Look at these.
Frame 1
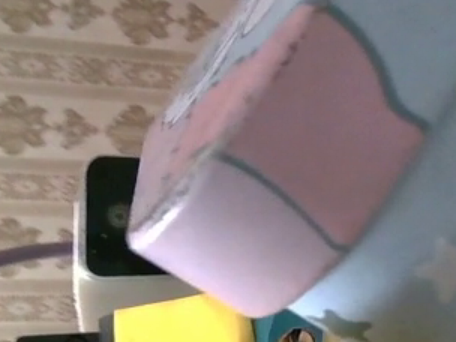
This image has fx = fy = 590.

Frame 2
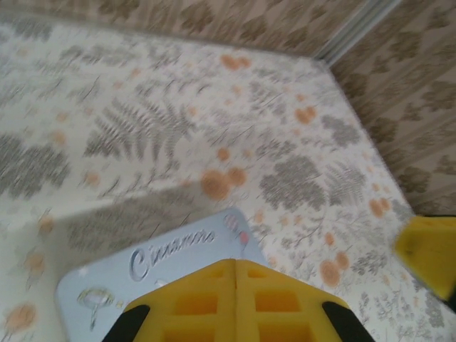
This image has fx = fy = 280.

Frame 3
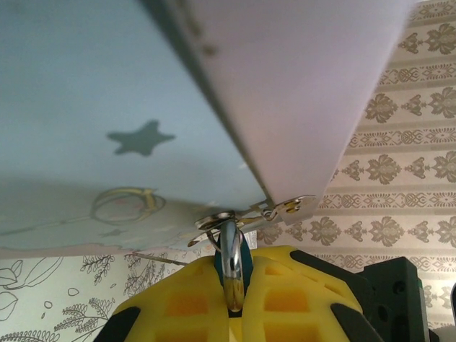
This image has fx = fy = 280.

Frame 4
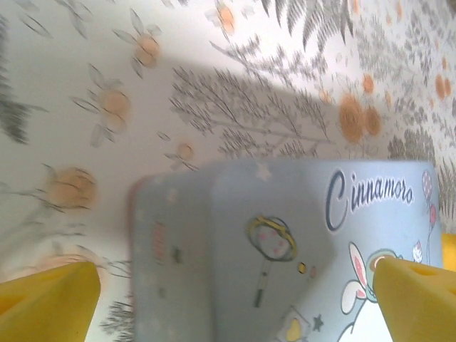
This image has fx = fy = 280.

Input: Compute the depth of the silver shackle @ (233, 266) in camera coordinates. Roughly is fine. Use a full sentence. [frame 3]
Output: The estimated depth of the silver shackle @ (233, 266) from the camera is 3 inches.
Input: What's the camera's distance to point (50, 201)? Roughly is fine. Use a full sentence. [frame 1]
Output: Point (50, 201) lies at roughly 29 inches from the camera.
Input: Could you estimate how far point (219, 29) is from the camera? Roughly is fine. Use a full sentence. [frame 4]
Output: Along the camera's viewing axis, point (219, 29) is 7 inches out.
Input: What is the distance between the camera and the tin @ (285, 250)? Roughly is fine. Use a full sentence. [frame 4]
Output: The tin @ (285, 250) sits 3 inches from the camera.
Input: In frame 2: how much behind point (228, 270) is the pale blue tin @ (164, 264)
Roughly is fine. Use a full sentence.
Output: The distance from the camera to the pale blue tin @ (164, 264) minus the distance to point (228, 270) comes out to 6 inches.
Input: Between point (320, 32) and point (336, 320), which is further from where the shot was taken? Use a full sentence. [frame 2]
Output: Of point (336, 320) and point (320, 32), the camera is farther from point (320, 32).
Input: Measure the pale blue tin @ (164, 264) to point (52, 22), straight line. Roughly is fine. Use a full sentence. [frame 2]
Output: In the real scene, the pale blue tin @ (164, 264) and point (52, 22) are separated by 14 inches, point to point.
